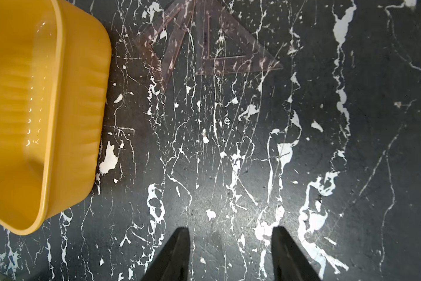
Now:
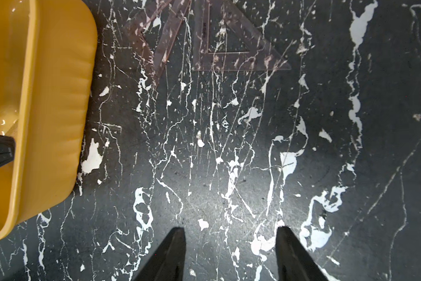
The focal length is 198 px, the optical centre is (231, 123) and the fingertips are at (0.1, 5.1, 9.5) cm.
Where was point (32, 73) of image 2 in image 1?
[59, 84]
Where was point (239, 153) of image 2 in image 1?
[240, 147]
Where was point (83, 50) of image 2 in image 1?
[100, 63]
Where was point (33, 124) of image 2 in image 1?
[59, 132]
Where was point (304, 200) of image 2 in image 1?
[301, 186]
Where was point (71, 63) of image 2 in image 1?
[89, 75]
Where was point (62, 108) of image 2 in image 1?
[81, 114]
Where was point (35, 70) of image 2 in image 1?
[60, 81]
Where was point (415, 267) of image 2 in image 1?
[406, 243]
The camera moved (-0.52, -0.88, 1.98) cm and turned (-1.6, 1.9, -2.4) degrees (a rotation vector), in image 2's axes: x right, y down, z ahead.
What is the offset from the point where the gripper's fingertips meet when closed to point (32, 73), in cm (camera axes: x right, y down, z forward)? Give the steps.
Same point in image 1: (59, 84)
Lens distortion: small
Without the rotation = (59, 84) rotated by (1.6, -1.9, 2.4) degrees = (48, 69)
Shift in x = 48 − 32 = 16 px
Pixels from centre = 48 − 231 = -183 px
Depth = (focal length × move right − pixels from centre × move ahead) ÷ shift = (198 × (-0.52) − (-183) × 1.98) ÷ 16 = (-102.96 − (-362.34)) ÷ 16 = 259.38 ÷ 16 = 16.2 cm
Right of the camera ≈ -16.2 cm
Down from the camera ≈ -3.9 cm
From the fingertips = (right, down, depth) − fingertips = (-16.2, -3.9, 16.2) − (0.1, 5.1, 9.5) = (-16.3, -9.0, 6.7) cm
If I closed now, would that point be between the fingertips? no
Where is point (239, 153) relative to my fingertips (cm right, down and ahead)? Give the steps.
Same point in image 1: (240, 147)
Lens distortion: small
Without the rotation = (240, 147) rotated by (1.6, -1.9, 2.4) degrees = (233, 142)
Shift in y = 142 − 153 = -11 px
Pixels from centre = 142 − 123 = 19 px
Depth = (focal length × move down − pixels from centre × move ahead) ÷ shift = (198 × (-0.88) − 19 × 1.98) ÷ (-11) = (-174.24 − 37.62) ÷ (-11) = -211.86 ÷ (-11) = 19.3 cm
Right of the camera ≈ 0.8 cm
Down from the camera ≈ 2.7 cm
From the fingertips = (right, down, depth) − fingertips = (0.8, 2.7, 19.3) − (0.1, 5.1, 9.5) = (0.7, -2.4, 9.8) cm
If I closed now, would that point be between the fingertips? no
